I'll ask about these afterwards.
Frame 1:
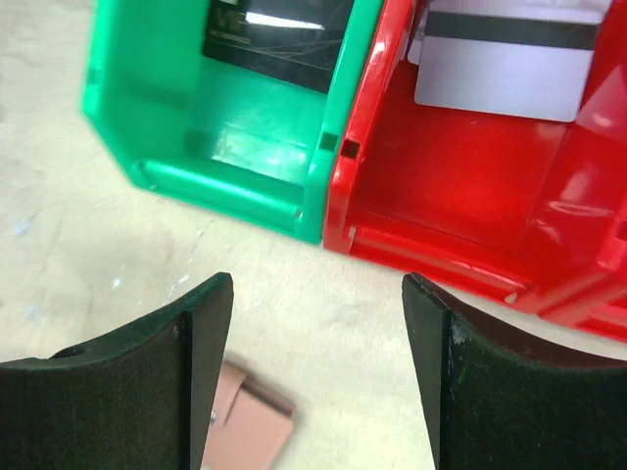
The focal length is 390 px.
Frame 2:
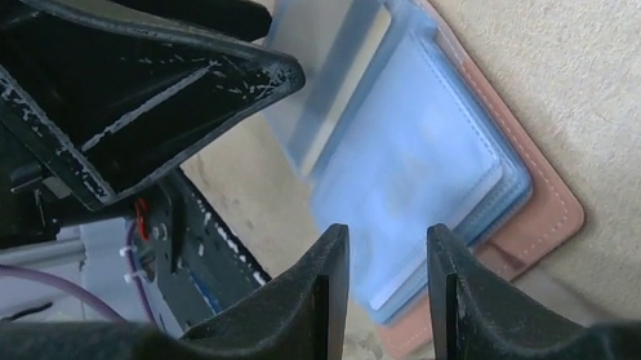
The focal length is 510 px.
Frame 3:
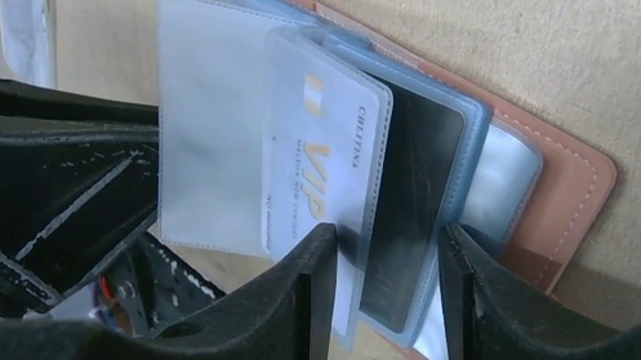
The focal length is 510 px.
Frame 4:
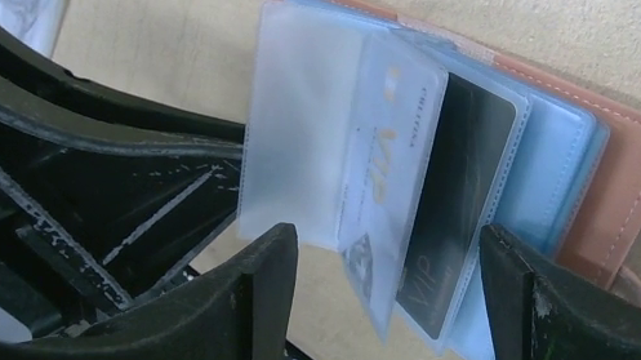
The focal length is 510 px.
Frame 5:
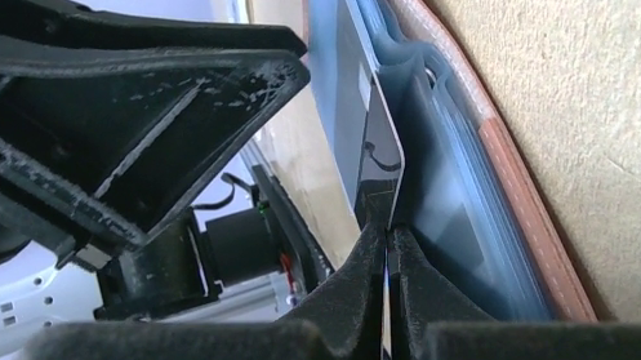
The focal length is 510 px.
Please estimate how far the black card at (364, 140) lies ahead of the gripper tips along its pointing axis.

2.2 centimetres

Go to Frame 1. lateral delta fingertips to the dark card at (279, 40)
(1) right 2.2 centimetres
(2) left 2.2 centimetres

(2)

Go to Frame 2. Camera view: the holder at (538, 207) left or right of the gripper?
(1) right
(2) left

(1)

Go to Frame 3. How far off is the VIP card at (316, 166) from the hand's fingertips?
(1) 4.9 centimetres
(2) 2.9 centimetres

(2)

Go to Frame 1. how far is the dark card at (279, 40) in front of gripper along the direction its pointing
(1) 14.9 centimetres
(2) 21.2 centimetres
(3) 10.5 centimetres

(1)

